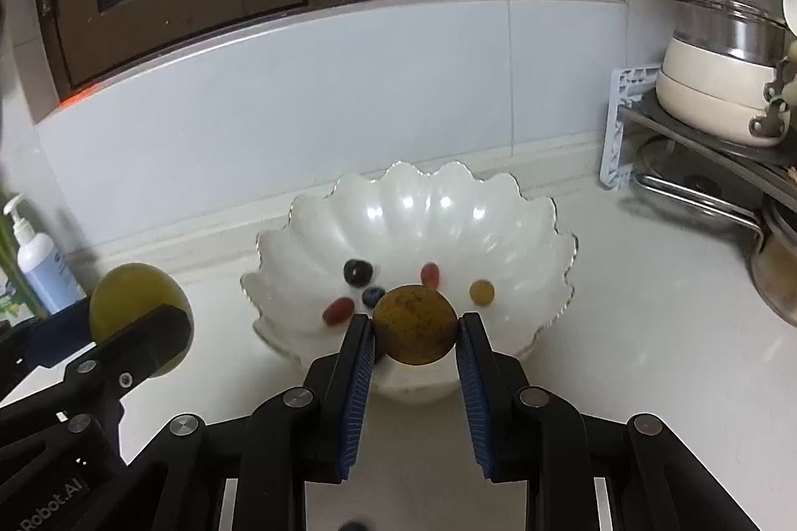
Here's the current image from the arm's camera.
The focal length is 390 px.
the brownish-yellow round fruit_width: 1.0 inches
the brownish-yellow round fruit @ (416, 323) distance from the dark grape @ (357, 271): 10.1 inches
